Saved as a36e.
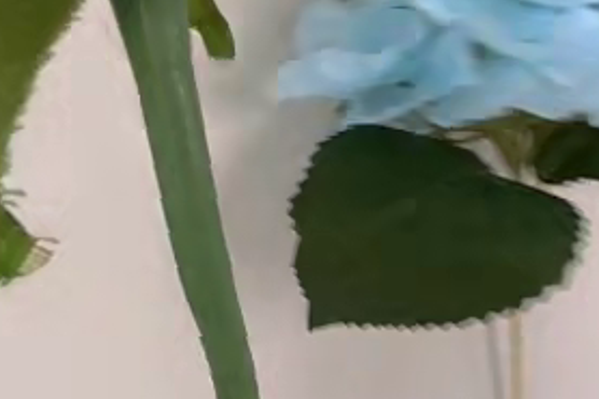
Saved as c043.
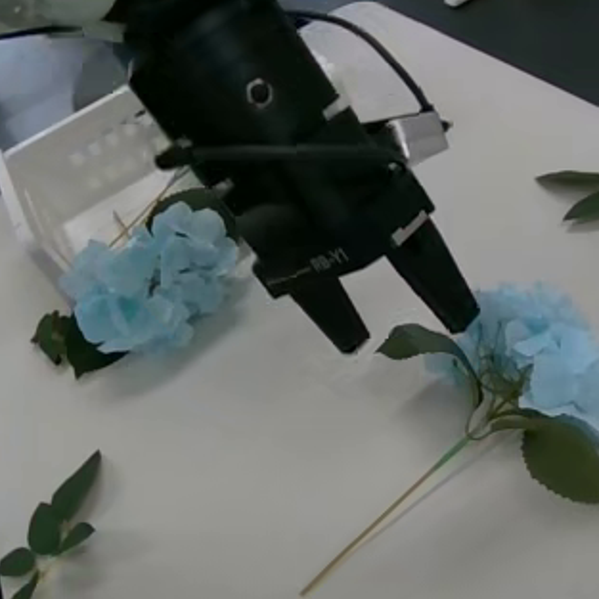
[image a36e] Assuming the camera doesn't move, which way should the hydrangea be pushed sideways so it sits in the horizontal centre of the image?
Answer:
left
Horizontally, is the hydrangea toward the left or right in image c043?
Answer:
left
